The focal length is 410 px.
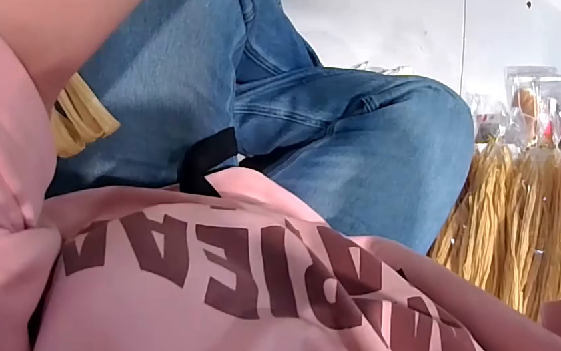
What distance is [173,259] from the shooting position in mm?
172

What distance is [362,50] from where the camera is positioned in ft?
2.425

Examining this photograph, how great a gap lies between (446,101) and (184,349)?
1.558 ft

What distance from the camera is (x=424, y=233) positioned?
0.477 meters

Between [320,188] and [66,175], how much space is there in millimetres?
270

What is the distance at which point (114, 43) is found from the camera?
1.143 ft

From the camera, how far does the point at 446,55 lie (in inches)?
32.09

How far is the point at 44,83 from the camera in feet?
0.451

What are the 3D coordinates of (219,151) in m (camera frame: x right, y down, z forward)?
(-0.063, -0.025, 0.426)

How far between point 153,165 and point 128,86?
7.7cm

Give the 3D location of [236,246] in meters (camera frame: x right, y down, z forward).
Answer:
(-0.024, 0.039, 0.222)

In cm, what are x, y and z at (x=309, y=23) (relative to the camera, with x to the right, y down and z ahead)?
(5.1, -26.8, 69.4)

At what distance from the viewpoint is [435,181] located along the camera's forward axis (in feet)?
1.565

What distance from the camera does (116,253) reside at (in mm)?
158

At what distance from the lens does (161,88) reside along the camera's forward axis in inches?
14.47
